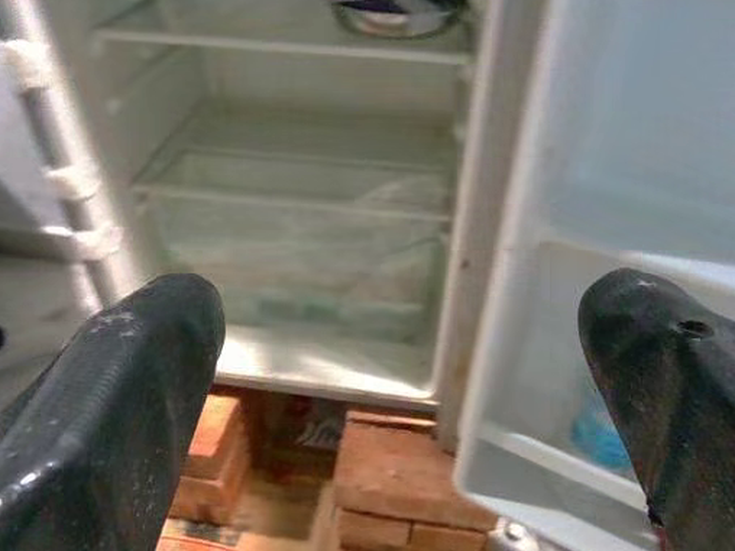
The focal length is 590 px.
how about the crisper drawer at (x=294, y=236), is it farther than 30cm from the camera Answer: Yes
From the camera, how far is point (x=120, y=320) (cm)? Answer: 7.4
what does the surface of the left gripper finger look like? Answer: It's black and slightly shiny, with fine ridges and some pale scuffs near the tip.
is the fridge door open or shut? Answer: wide open
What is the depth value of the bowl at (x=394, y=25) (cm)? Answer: 54.9
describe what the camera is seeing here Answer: Two black gripper fingers in front of an open, mostly empty white fridge propped on reddish bricks, with a metal bowl-like item on an upper shelf and something blue in the door's bottom bin.
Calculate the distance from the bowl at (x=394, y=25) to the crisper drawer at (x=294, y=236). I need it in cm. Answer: 27.7
